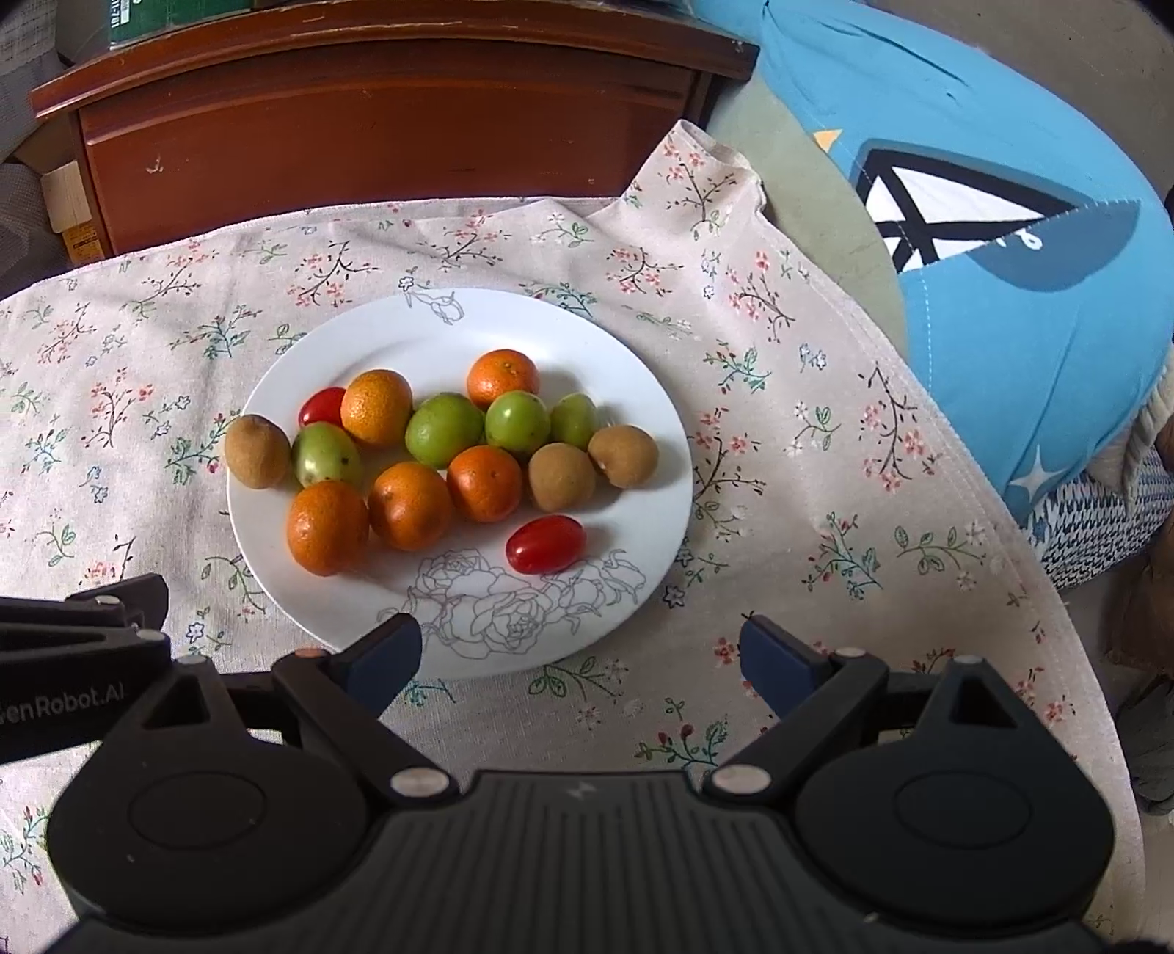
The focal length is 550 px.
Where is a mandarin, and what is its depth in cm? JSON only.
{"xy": [483, 475], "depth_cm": 20.2}
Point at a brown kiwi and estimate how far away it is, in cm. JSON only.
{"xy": [254, 442], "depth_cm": 18.1}
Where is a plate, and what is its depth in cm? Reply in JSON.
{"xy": [486, 621], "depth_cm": 19.0}
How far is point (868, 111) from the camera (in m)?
0.186
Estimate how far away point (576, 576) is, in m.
0.207
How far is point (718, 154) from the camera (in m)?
0.285
